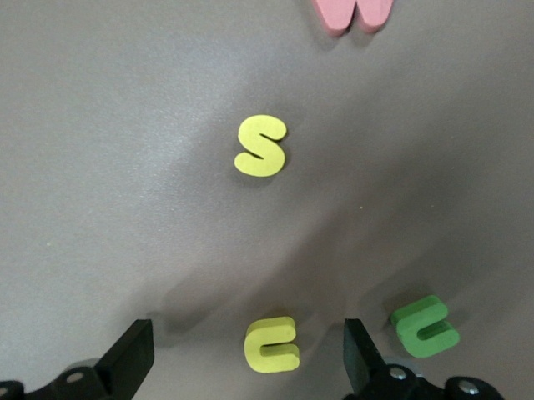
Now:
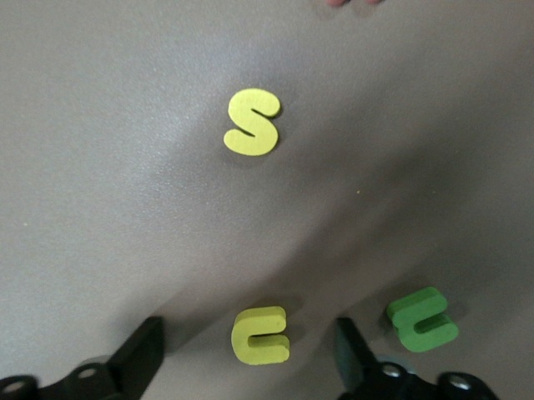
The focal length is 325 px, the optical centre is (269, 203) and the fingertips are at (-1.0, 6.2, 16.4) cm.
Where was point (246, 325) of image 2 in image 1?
[258, 335]
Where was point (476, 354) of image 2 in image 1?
[478, 359]
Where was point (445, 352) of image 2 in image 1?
[448, 357]
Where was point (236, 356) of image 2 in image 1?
[249, 364]
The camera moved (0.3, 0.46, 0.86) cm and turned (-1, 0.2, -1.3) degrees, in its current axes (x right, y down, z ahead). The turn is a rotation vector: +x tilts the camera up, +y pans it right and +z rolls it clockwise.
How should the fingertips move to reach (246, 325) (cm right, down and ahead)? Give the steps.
Same point in image 1: (258, 335)
Lens distortion: small
With the camera's turn undone = (258, 335) rotated by (1, -0.2, 1.3) degrees = (254, 328)
Parallax in x = 254 - 246 = 8 px, too small to triangulate
Depth by eye ≈ 13.5 cm
Right of the camera = (x - centre x) * depth / focal length = (246 - 269) * 13.5 / 325 = -1.0 cm
Down from the camera = (y - centre y) * depth / focal length = (325 - 203) * 13.5 / 325 = 5.1 cm
Offset = (right, down, depth) - fingertips = (-1.0, 5.1, 13.5) - (-1.0, 6.2, 16.4) = (0.0, -1.1, -2.9) cm
Is that point where the fingertips would close? maybe
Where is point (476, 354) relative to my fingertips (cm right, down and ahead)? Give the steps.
Same point in image 1: (478, 359)
Lens distortion: small
With the camera's turn undone = (478, 359) rotated by (1, -0.2, 1.3) degrees = (471, 356)
Parallax in x = 471 - 476 = -5 px, too small to triangulate
Depth by eye ≈ 14.4 cm
Right of the camera ≈ 9.3 cm
Down from the camera ≈ 6.8 cm
Offset = (right, down, depth) - fingertips = (9.3, 6.8, 14.4) - (-1.0, 6.2, 16.4) = (10.3, 0.6, -2.0) cm
Is that point where the fingertips would close? no
